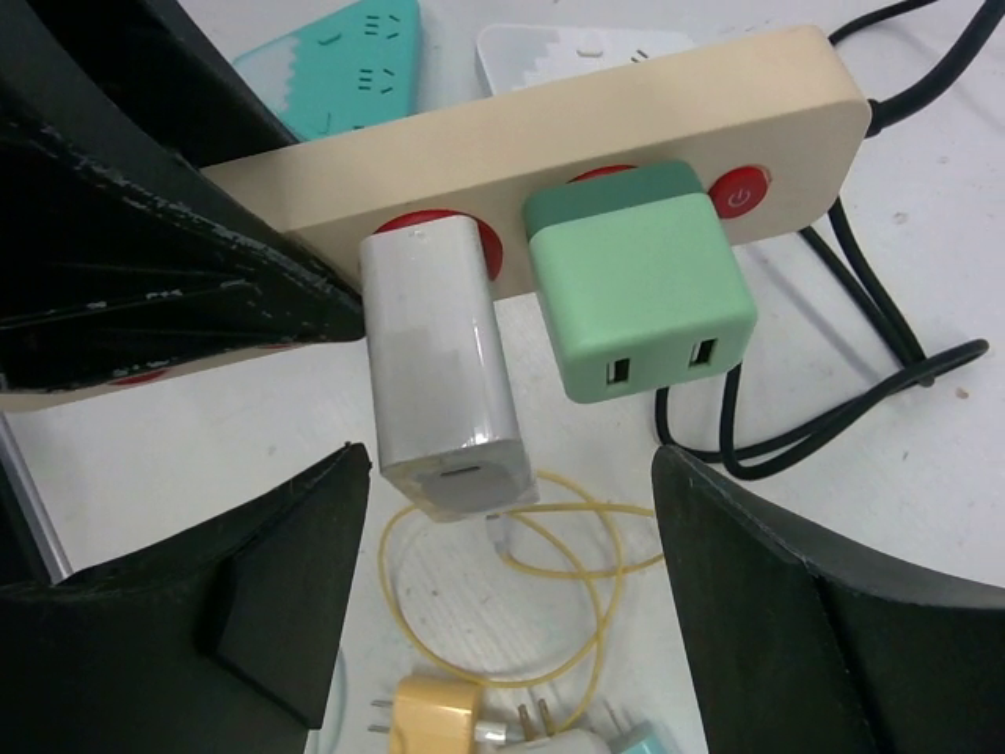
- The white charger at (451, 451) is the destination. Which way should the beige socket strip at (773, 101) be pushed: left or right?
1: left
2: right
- 1
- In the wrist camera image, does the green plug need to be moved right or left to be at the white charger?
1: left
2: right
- 1
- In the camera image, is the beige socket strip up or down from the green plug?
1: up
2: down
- 1
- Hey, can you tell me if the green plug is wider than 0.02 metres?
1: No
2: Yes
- 2
